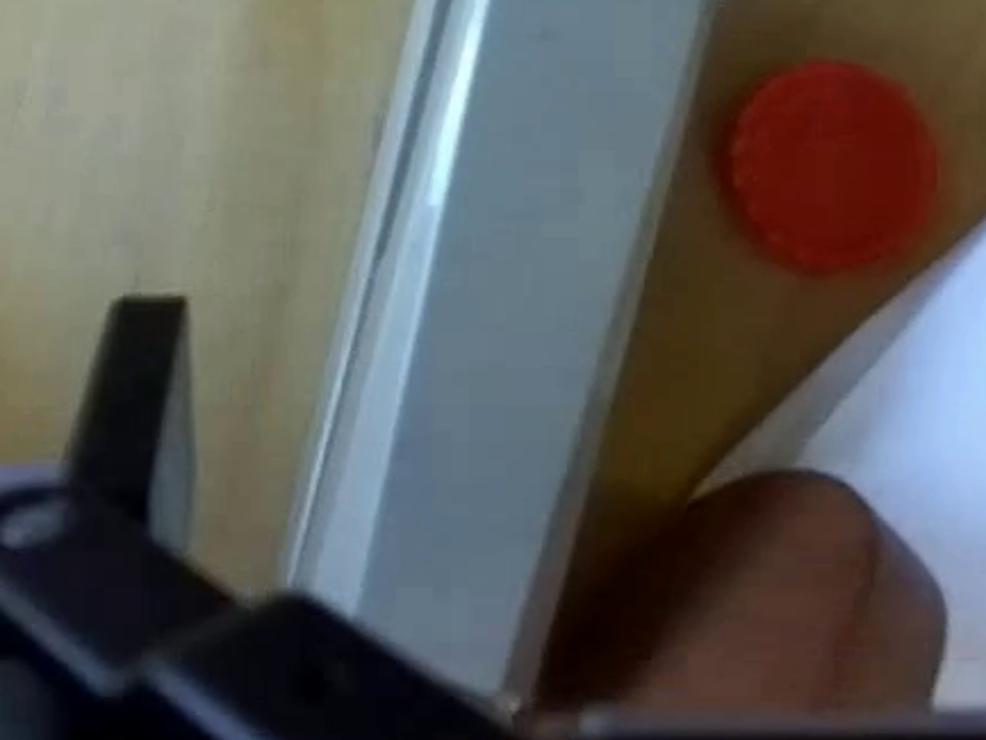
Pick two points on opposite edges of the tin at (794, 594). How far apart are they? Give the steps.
True size ≈ 4.8 cm
Opposite edges: (591, 592), (940, 597)
Size in the image = sqrt((940 - 591)^2 + (597 - 592)^2) = 349 px
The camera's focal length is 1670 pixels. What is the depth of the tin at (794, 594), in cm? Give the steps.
Depth = focal length * true size / size in the image = 1670 * 4.8 / 349 = 23.0 cm
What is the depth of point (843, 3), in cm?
26.5
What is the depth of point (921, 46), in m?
0.265
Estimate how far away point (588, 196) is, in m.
0.192
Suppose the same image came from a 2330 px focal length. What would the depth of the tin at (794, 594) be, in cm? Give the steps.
Depth = focal length * true size / size in the image = 2330 * 4.8 / 349 = 32.0 cm
